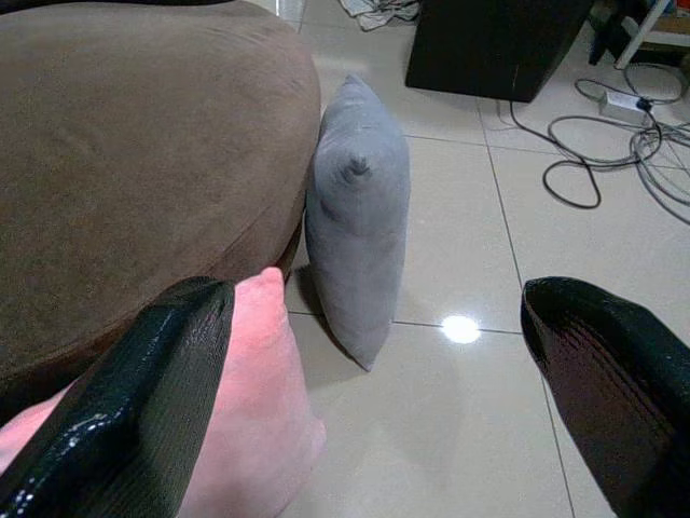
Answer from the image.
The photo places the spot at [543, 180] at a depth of 106.3 cm.
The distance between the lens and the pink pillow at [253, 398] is 40.8 cm.
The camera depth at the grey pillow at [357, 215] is 53.9 cm.
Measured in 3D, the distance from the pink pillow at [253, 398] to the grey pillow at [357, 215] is 24.6 cm.
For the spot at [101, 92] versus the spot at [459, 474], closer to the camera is the spot at [101, 92].
